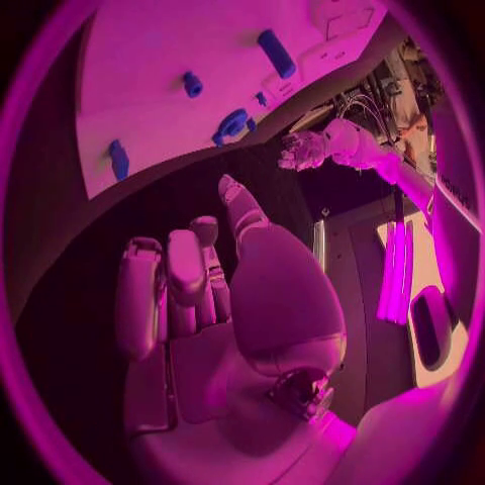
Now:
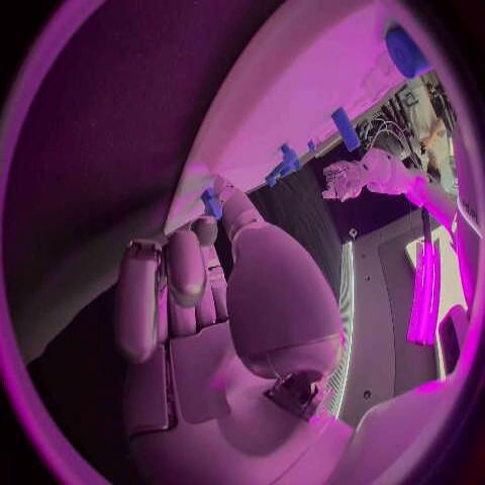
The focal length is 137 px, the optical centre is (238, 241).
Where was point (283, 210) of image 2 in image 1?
[252, 185]
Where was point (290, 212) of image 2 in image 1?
[259, 188]
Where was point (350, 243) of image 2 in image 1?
[321, 221]
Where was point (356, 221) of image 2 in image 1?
[328, 201]
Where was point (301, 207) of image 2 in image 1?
[272, 183]
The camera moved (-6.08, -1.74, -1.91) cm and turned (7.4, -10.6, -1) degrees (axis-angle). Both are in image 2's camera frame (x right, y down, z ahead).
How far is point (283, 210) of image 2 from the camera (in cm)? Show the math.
In image 1: (252, 185)
Lens distortion: too large to triangulate
Depth by eye ≈ 112.0 cm
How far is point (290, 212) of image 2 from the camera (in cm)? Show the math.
In image 1: (259, 188)
Lens distortion: too large to triangulate
Depth by eye ≈ 119.3 cm
